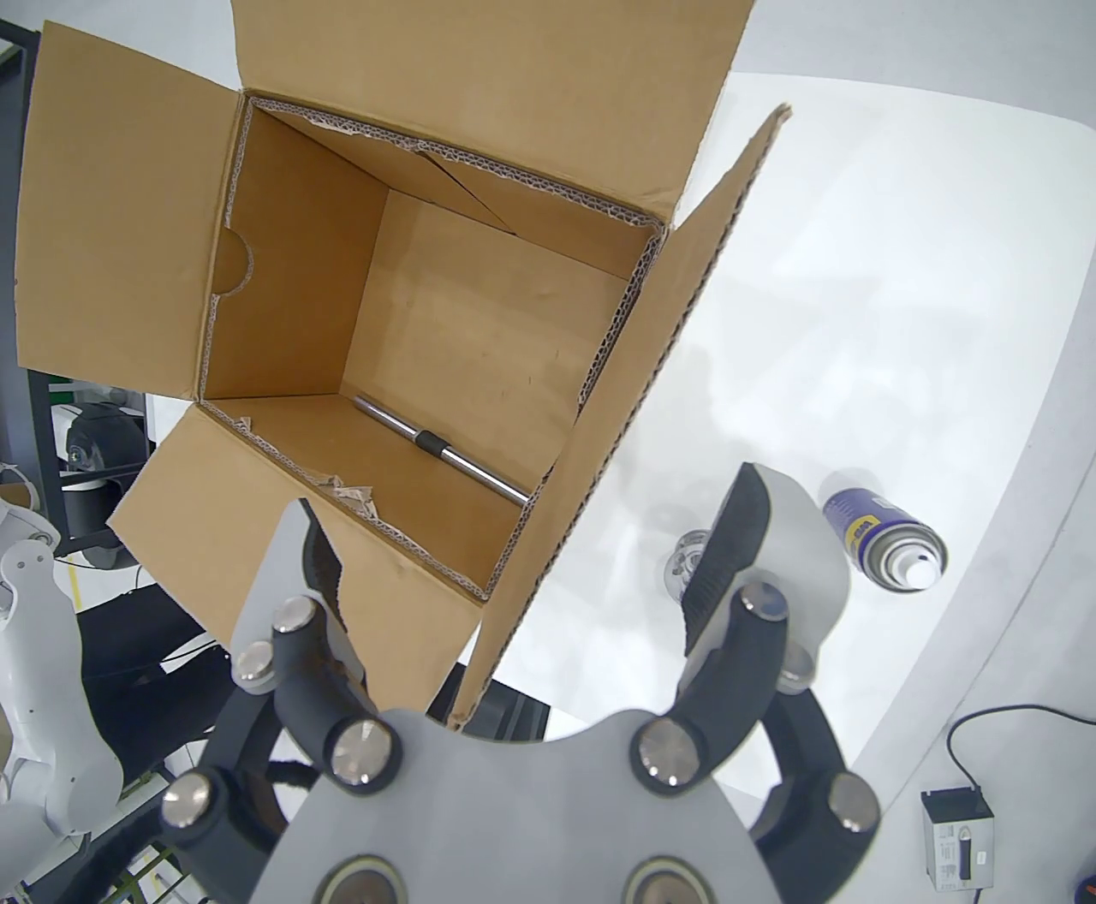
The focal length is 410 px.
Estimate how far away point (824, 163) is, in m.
0.267
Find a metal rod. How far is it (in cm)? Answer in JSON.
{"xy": [440, 448], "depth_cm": 41.3}
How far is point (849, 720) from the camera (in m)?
0.342
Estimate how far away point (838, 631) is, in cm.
33.1
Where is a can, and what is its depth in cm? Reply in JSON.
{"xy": [887, 538], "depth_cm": 22.4}
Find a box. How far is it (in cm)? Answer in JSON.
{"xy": [479, 283], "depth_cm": 38.2}
